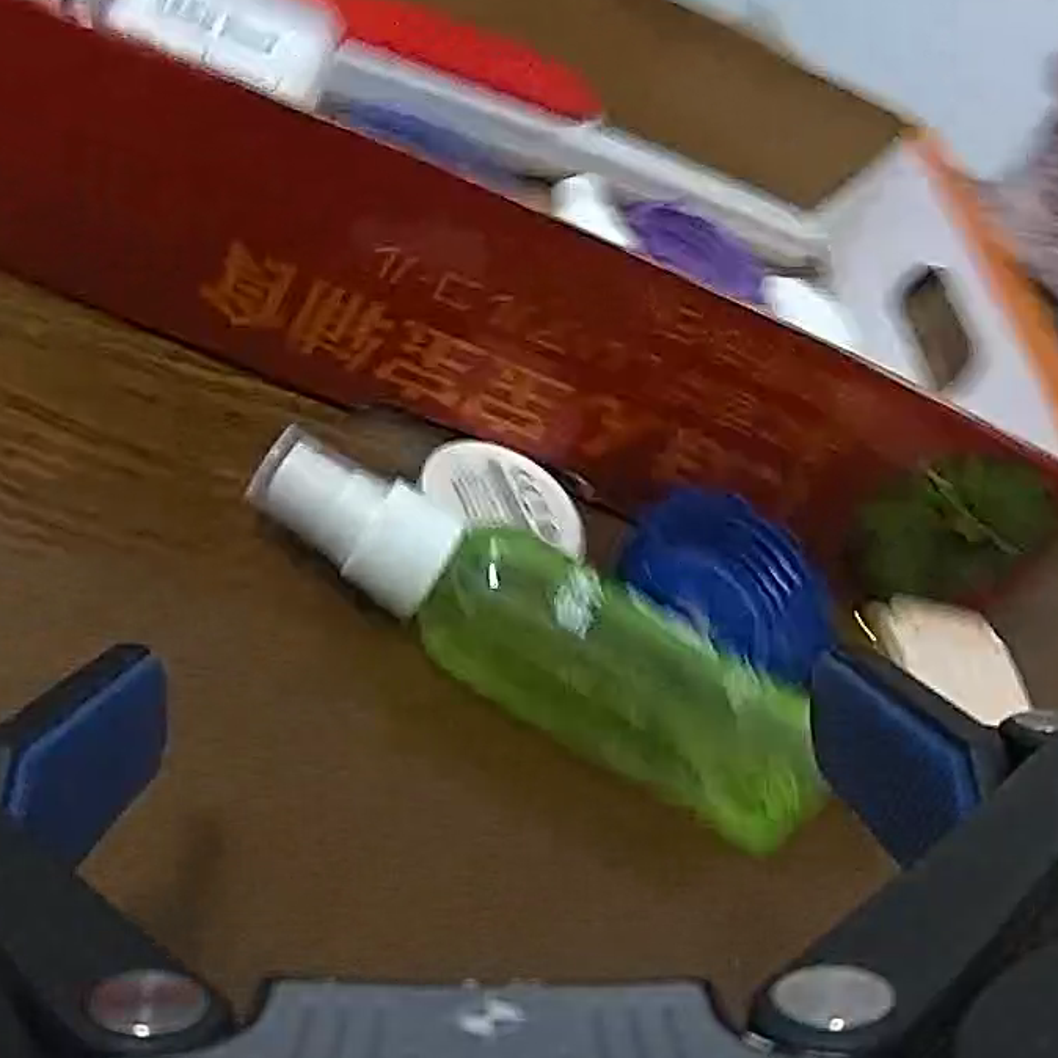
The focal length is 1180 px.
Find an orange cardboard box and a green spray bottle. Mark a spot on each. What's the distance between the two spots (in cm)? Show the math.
Orange cardboard box: at (51, 148), depth ≈ 23.7 cm
Green spray bottle: at (514, 616), depth ≈ 22.5 cm
Difference across the image ≈ 13.8 cm
Depth difference = 23.7 − 22.5 = 1.2 cm
Total distance = √(difference across the image² + depth difference²) = √(13.8² + 1.2²) = 13.9 cm
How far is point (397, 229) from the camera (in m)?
0.248
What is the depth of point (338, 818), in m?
0.201
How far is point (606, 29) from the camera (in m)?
0.449
